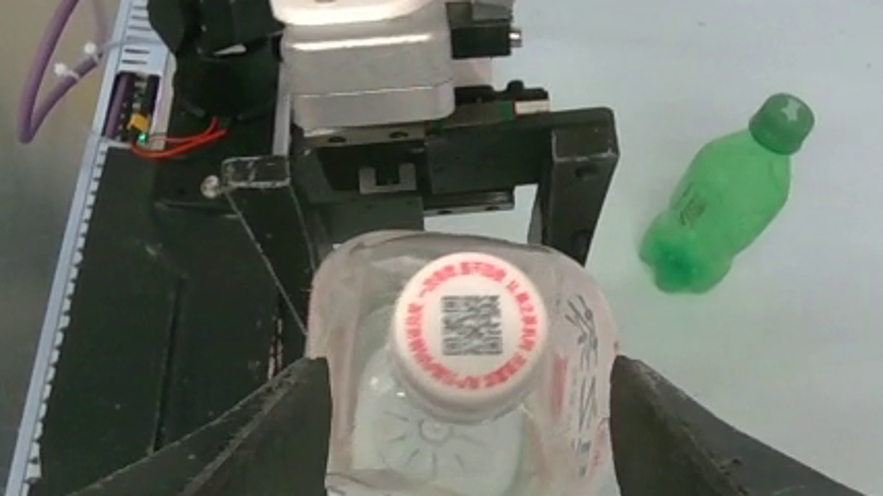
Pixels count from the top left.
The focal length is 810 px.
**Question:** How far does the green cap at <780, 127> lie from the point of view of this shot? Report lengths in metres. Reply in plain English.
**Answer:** Looks like 0.442 meters.

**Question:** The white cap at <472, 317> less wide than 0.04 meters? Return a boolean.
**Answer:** True

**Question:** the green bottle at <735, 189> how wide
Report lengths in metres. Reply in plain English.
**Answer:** roughly 0.057 meters

